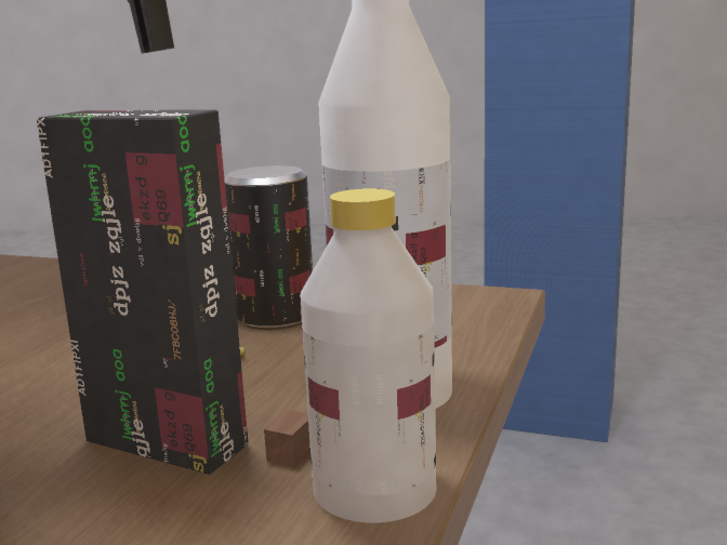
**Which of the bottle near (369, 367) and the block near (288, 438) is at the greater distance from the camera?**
the block

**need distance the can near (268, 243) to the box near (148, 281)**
8.2 inches

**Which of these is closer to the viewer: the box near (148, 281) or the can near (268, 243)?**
the box

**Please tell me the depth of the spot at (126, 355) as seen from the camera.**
17.1 inches

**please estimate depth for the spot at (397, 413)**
14.6 inches

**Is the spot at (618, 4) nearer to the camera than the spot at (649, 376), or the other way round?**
the spot at (618, 4)

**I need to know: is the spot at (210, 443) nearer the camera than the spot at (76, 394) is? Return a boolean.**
true

